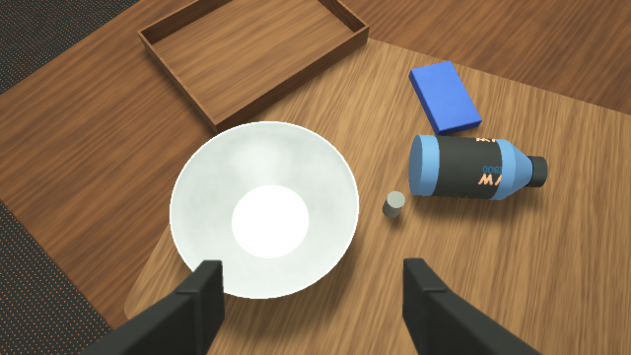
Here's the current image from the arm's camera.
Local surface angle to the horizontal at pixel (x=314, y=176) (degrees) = 41 deg
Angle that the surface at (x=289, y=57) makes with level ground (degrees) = 0 deg
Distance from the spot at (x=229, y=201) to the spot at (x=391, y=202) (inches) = 6.2 inches
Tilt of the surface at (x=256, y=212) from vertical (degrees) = 90 deg
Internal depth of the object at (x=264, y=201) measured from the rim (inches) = 2.0 inches
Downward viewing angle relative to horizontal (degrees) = 65 deg
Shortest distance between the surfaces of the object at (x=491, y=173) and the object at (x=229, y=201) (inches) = 2.4 inches
